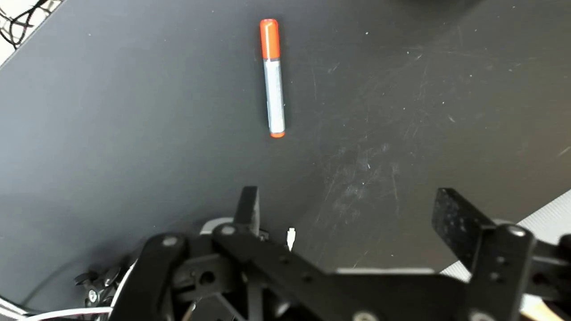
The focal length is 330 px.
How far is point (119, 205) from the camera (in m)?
0.411
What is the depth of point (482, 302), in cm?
7.4
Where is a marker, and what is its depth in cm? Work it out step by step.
Pixel: (274, 95)
Opposite edges: (268, 19), (277, 137)
Size in the image = √((277 - 268)² + (137 - 19)²) = 118 px
Real size ≈ 13.0 cm
Distance = focal length × real size / size in the image = 330 × 13.0 / 118 = 36.4 cm
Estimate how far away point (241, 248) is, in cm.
10.4
